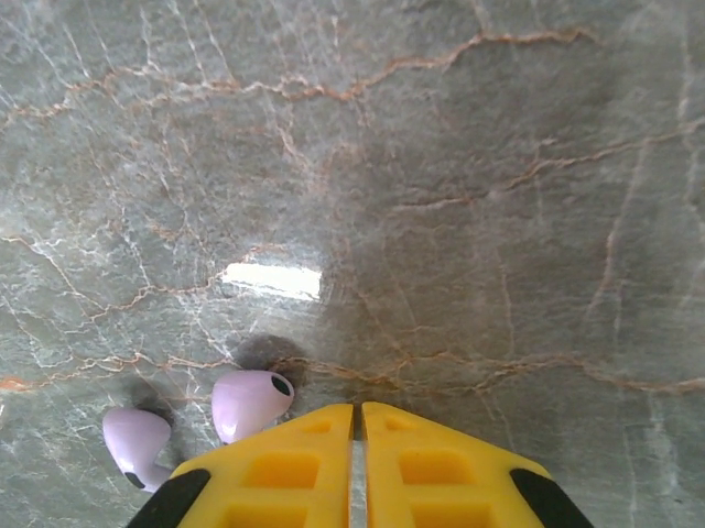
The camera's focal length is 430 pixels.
1. Along the viewing direction, how far away is the spot at (77, 150)?
The scene depth at the spot at (77, 150) is 8.2 cm.
2. What depth does the camera see the spot at (455, 388) at?
From the viewpoint of this photo, the spot at (455, 388) is 8.2 cm away.
3. Estimate, in the real 3D scene, the distance from the spot at (28, 151) to the spot at (278, 235).
A straight line from the spot at (28, 151) to the spot at (278, 235) would be 5.5 cm long.
4. From the camera, how far is the spot at (187, 235)?
From where the picture was taken, the spot at (187, 235) is about 8.3 cm away.
5. Find the depth of the spot at (467, 448).
By my estimate, the spot at (467, 448) is 6.9 cm from the camera.
